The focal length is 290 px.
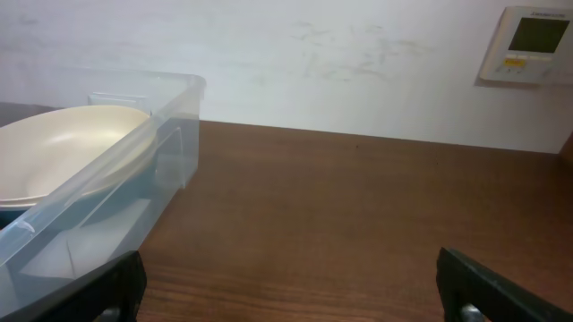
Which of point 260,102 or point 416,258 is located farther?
point 260,102

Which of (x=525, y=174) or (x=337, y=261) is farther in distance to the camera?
(x=525, y=174)

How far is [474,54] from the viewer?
51.6 cm

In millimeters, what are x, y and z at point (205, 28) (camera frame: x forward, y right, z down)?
(538, -146, -246)

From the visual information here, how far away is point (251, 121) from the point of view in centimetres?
62.4

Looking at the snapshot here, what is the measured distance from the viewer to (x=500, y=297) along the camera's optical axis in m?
0.067

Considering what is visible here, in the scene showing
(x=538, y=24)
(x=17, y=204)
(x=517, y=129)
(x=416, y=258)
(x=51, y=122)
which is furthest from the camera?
(x=517, y=129)

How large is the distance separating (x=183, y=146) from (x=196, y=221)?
0.101m

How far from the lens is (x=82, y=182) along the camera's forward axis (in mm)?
189

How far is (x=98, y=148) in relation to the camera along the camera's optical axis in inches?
16.27

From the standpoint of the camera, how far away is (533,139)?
589 millimetres

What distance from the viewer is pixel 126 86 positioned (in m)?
0.414

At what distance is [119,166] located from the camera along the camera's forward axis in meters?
0.229

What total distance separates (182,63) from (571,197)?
722 millimetres

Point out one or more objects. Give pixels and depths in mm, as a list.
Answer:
- small white thermostat panel (528, 45): 490 mm
- white wall (313, 63): 551 mm
- container (135, 170): 273 mm
- pale bowl (63, 148): 399 mm

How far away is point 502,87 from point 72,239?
26.84 inches

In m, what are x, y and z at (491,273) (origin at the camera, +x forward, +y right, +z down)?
(0.075, 0.054, 0.029)

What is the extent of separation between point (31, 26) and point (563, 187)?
102.0 centimetres
